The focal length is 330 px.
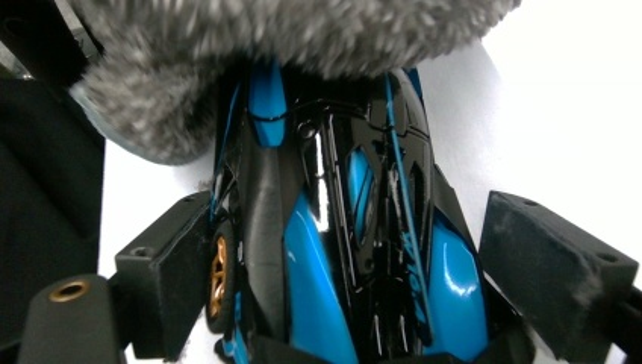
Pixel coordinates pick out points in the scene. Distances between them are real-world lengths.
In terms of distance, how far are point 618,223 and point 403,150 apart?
92 millimetres

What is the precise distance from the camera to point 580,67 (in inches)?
5.41

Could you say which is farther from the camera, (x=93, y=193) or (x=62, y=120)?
(x=62, y=120)

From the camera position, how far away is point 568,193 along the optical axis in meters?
0.11

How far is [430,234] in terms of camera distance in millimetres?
66

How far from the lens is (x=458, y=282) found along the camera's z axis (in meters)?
0.06

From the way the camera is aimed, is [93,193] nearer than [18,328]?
No

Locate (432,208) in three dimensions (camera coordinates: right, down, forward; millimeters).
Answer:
(23, 6, 68)

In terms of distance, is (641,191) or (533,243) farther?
(641,191)

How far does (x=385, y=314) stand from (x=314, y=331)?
0.01 meters

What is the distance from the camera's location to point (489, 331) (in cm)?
6.2

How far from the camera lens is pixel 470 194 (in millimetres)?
117

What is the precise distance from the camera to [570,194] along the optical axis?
11.4cm

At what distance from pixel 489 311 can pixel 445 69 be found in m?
0.11

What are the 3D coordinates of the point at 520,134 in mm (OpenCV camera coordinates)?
(77, -18, 126)

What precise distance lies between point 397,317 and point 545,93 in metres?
0.12

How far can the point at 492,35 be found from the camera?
14.9 cm

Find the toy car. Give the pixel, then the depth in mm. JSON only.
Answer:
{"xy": [339, 251], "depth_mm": 62}
